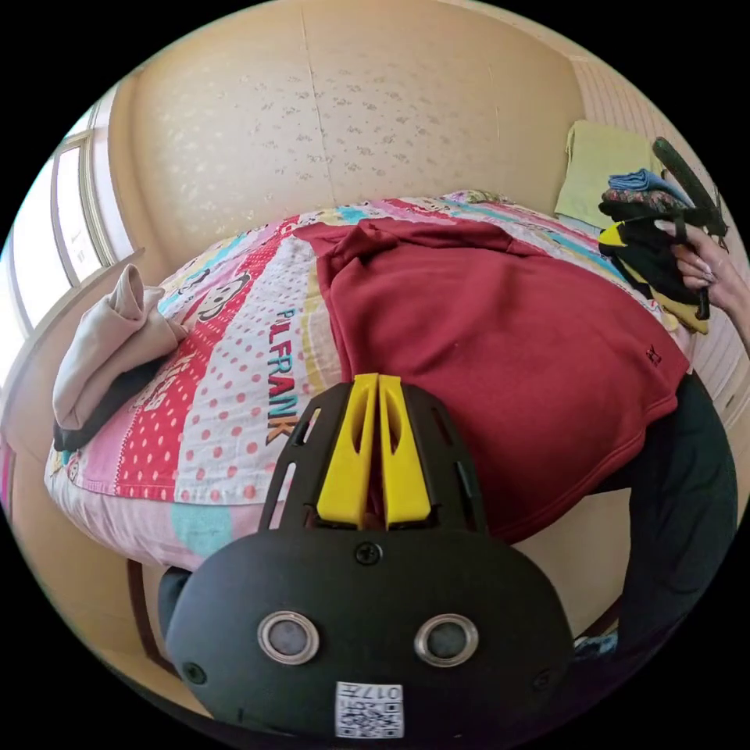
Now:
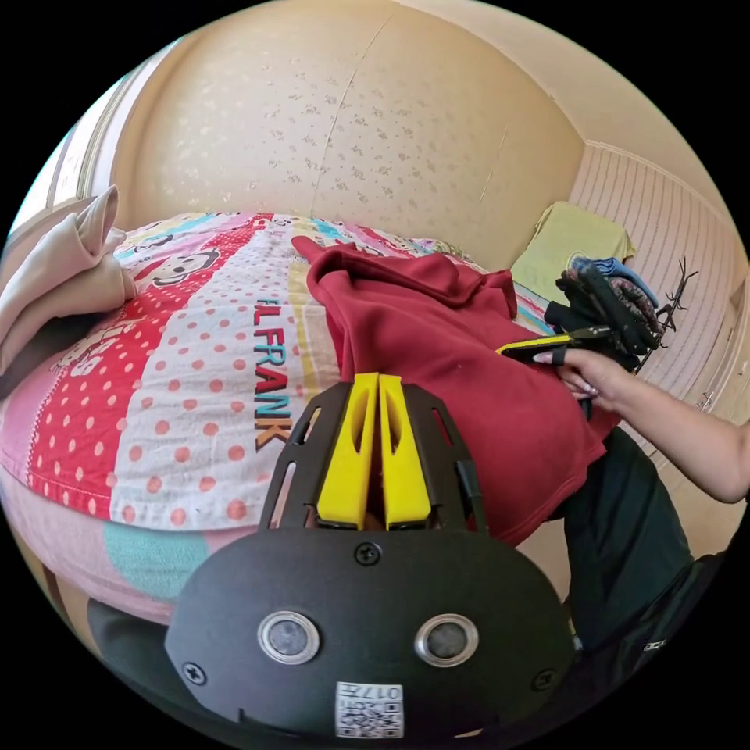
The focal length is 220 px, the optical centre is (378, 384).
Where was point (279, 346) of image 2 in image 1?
[287, 356]
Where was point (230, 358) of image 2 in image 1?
[250, 374]
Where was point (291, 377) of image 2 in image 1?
[297, 379]
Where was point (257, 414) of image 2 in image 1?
[269, 415]
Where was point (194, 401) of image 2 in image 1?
[226, 412]
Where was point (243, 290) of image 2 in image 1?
[267, 308]
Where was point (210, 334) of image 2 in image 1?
[237, 358]
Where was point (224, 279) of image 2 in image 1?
[254, 300]
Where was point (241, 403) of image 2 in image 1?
[259, 408]
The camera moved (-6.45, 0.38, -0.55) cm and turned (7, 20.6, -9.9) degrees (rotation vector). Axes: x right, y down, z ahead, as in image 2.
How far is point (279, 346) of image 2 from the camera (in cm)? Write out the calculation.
Match in image 1: (287, 356)
Lens distortion: small
Without the rotation = (287, 356) rotated by (-7, -20.6, 9.9) degrees = (181, 353)
Shift in x = 181 - 279 = -98 px
Pixels from centre = 181 - 378 = -197 px
Depth = (focal length * move right - pixels from centre * move ahead) / shift = (220 * (-6.45) - (-197) * (-0.55)) / (-98) = (-1419 - 108.35) / (-98) = -1527.35 / (-98) = 15.6 cm
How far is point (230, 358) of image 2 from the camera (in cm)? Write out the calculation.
Match in image 1: (250, 374)
Lens distortion: too large to triangulate
Depth ≈ 13.5 cm
